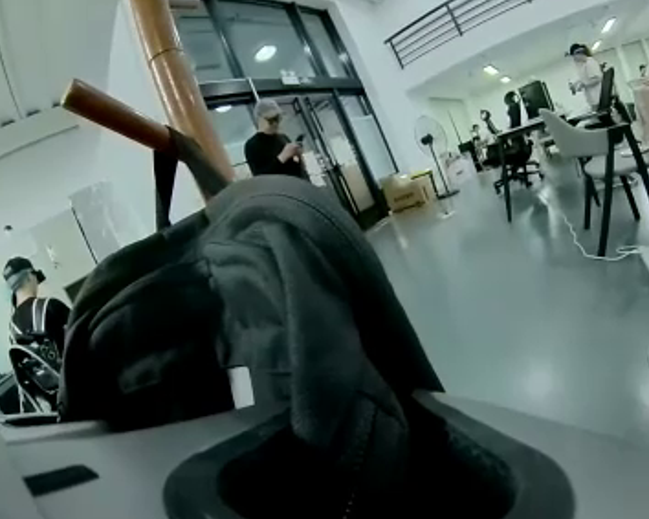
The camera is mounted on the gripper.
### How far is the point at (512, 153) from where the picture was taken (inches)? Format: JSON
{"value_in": 99.5}

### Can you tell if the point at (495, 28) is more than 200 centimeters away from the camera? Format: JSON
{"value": true}

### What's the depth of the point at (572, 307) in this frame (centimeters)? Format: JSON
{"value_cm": 88.7}

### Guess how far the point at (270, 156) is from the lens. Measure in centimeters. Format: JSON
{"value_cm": 203.2}

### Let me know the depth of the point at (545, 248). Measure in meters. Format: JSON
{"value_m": 1.411}

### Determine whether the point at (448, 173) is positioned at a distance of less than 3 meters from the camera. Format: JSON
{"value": false}

